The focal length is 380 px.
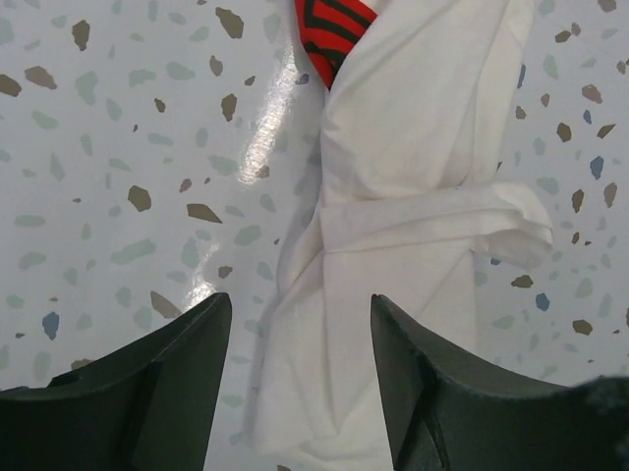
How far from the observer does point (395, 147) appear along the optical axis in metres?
0.248

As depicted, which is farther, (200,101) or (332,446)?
(332,446)

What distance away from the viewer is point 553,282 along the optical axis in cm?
31.9

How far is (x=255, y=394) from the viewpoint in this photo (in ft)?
0.962

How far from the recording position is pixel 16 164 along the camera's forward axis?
0.848 feet

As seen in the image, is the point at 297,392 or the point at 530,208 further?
the point at 297,392

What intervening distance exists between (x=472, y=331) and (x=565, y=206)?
13.0cm

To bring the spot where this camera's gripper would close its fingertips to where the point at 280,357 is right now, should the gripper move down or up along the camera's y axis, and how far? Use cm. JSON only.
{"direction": "down", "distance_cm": 6.5}

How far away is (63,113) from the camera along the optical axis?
260 millimetres

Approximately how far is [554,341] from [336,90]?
27.7 centimetres

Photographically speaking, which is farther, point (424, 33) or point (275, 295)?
point (275, 295)

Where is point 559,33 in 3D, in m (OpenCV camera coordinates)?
(0.190, -0.164, 0.302)

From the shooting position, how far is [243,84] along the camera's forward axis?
27.4cm

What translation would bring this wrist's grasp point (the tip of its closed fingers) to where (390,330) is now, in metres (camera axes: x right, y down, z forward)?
(0.028, 0.002, -0.037)

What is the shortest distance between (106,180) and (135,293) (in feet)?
0.273

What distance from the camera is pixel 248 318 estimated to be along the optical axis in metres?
0.288

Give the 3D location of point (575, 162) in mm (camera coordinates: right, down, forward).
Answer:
(210, -63, 313)

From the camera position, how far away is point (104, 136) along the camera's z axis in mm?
264

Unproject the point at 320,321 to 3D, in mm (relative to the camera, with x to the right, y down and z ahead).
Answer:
(0, 60, 278)

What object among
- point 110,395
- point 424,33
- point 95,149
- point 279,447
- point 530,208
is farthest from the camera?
point 279,447

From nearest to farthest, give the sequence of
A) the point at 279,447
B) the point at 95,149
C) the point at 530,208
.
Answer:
1. the point at 530,208
2. the point at 95,149
3. the point at 279,447

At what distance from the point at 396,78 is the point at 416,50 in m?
0.023

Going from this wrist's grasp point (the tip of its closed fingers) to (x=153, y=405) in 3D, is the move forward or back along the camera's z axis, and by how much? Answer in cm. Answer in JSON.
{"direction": "back", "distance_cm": 7.0}

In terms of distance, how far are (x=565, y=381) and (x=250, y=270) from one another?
0.938 feet

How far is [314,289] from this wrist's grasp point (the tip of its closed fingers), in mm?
134

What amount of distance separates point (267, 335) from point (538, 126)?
0.889 feet

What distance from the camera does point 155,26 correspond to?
0.263 metres
